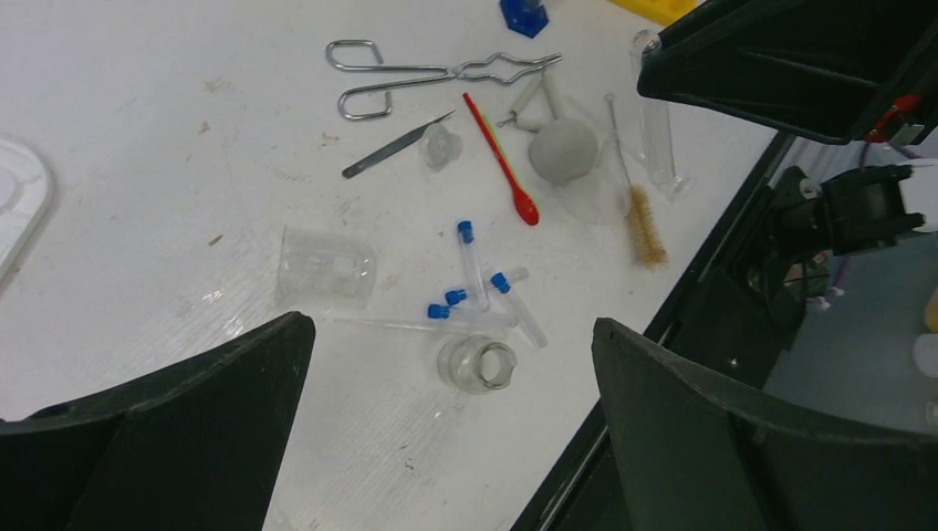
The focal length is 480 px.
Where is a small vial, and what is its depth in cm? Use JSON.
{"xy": [477, 360], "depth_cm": 34.9}
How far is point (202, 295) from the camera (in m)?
0.36
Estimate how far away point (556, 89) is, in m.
0.51
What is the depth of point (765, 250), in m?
0.57
